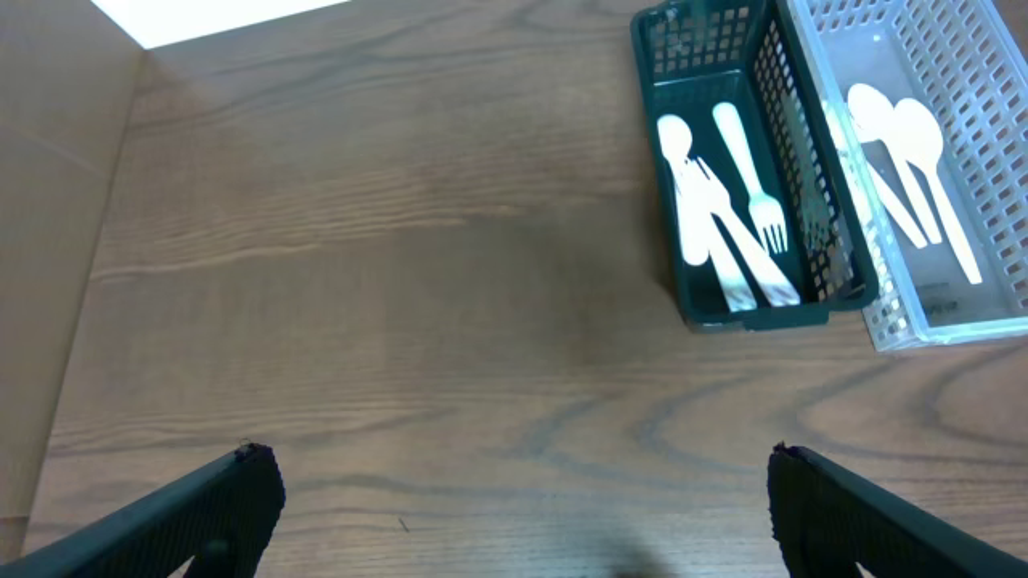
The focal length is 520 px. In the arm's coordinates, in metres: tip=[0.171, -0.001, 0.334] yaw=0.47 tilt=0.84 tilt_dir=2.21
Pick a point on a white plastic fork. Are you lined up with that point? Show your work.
White plastic fork: pixel (765, 207)
Going straight down, the gripper lands at: (594, 487)
Error right in the image ≈ 0.159 m
Error up in the image ≈ 0.227 m
Image right, in the arm's axes = (cos(yaw), sin(yaw)) = (cos(0.47), sin(0.47)) = (0.892, 0.453)
Image up, in the arm's axes = (-sin(yaw), cos(yaw)) = (-0.453, 0.892)
Move = error right · image right + error up · image up = 0.159 · (0.892, 0.453) + 0.227 · (-0.453, 0.892) = (0.039, 0.275) m
Target = tip + move = (0.171, -0.001) + (0.039, 0.275) = (0.210, 0.274) m
Length of the move = √(0.039² + 0.275²) = 0.278 m
Lined up (within 0.02 m)? 0.278 ≥ 0.02, so no
